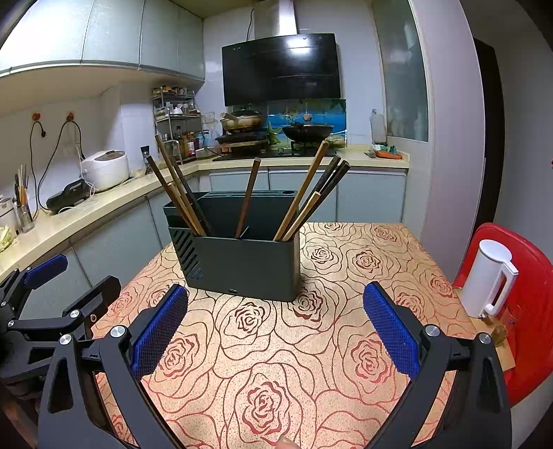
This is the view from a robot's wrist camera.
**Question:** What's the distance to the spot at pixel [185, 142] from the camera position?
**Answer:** 141 cm.

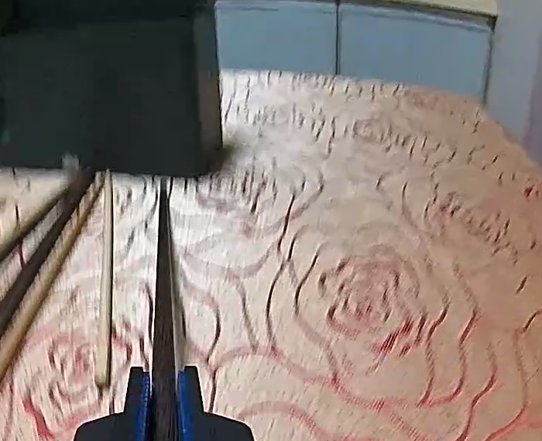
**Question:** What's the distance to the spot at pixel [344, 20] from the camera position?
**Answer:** 105 cm.

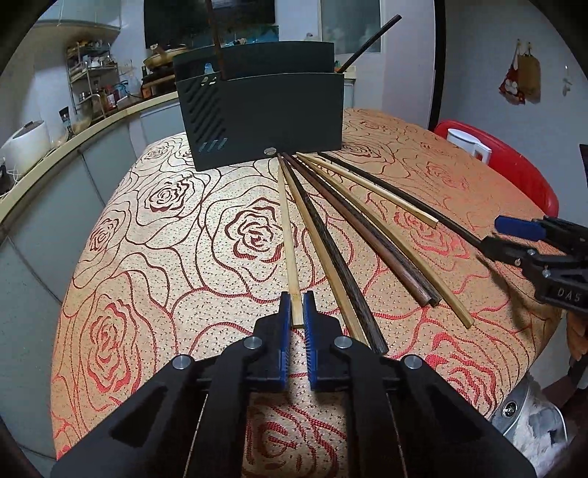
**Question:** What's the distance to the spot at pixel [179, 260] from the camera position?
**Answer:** 16 cm.

